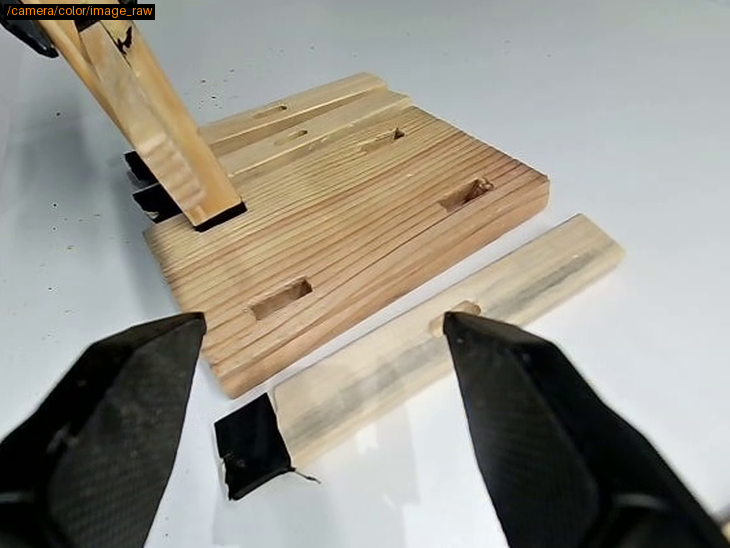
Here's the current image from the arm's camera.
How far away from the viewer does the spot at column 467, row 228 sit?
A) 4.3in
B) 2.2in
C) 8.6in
C) 8.6in
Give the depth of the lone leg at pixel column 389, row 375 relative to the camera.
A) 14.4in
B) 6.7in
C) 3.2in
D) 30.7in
B) 6.7in
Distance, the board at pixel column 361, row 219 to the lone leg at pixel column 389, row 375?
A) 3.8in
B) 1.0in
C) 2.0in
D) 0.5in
A) 3.8in
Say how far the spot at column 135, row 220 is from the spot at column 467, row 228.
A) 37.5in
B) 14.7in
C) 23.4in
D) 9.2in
D) 9.2in
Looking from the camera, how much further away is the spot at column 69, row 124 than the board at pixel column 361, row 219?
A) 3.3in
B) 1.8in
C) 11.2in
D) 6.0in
D) 6.0in
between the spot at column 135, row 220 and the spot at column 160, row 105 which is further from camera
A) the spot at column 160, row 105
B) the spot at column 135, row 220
B) the spot at column 135, row 220
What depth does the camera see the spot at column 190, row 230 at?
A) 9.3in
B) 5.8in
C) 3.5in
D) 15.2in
A) 9.3in
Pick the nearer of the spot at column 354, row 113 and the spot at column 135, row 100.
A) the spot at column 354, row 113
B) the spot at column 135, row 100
B) the spot at column 135, row 100
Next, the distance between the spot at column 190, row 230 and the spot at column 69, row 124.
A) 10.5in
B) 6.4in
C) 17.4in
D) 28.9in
A) 10.5in
